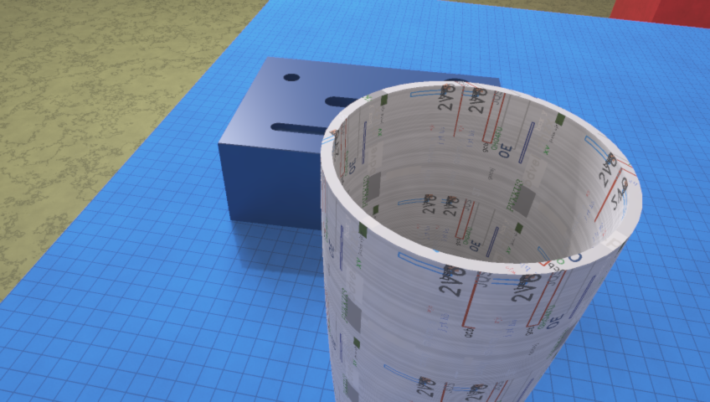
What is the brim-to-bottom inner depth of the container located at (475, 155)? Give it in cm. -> 15.6 cm
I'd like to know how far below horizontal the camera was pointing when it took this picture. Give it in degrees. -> 41°
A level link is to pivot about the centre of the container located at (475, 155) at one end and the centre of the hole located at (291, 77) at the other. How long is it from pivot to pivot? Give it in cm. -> 24.2 cm
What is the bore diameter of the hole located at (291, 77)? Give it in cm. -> 1.3 cm
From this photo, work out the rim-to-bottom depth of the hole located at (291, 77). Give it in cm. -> 0.6 cm
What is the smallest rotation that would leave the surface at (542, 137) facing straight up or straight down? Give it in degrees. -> 90°
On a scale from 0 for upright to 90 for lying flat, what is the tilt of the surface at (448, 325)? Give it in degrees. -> 1°
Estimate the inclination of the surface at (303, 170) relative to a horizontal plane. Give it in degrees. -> 90°
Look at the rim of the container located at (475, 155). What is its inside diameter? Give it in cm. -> 9.9 cm
